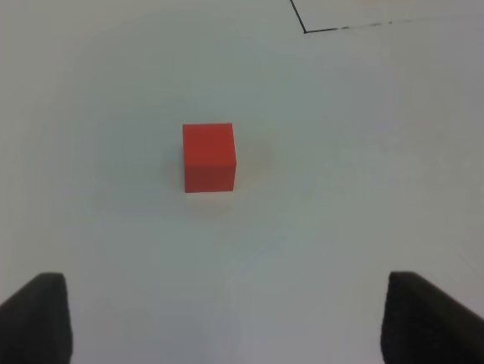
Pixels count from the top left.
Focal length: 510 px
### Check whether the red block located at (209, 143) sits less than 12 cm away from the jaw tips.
no

